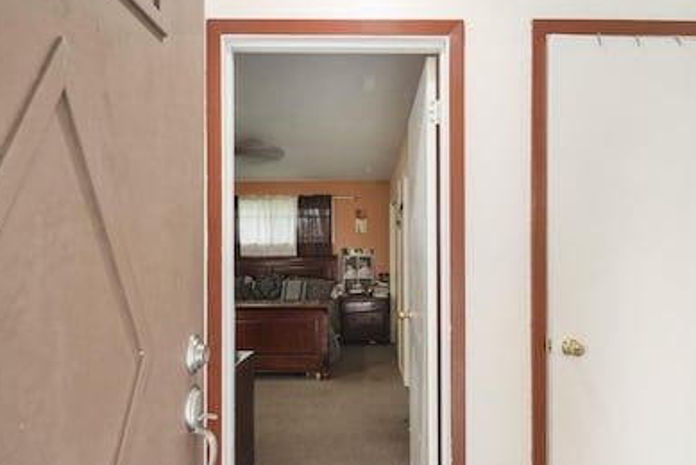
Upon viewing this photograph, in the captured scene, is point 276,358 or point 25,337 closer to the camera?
point 25,337

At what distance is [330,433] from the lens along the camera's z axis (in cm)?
323

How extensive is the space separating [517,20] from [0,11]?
5.56ft

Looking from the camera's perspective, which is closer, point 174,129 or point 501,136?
point 174,129

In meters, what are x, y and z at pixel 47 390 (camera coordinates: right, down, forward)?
(-0.35, 0.19, 0.56)

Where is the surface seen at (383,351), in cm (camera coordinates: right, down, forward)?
(47, 153, 598)

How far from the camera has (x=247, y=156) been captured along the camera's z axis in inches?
209

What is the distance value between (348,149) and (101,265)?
5081 millimetres

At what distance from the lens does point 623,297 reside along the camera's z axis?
1.69m

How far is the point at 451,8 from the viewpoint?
5.76 ft

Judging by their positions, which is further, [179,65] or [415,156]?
[415,156]

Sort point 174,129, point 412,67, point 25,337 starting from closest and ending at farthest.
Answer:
point 25,337 < point 174,129 < point 412,67

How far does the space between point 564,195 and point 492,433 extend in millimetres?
921

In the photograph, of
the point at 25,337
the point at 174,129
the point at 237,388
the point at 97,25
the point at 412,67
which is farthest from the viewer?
the point at 412,67

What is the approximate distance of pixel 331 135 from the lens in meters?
5.05

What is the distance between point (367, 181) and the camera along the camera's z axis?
738 cm

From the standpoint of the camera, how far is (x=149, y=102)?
0.81 meters

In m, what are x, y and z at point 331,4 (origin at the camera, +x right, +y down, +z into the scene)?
(-0.06, -0.85, 1.76)

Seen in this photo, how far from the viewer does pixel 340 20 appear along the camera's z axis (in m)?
1.76

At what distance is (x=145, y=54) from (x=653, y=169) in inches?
67.7

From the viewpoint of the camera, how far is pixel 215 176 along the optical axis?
1791 millimetres

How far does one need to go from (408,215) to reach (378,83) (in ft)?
3.77

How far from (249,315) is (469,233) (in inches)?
133
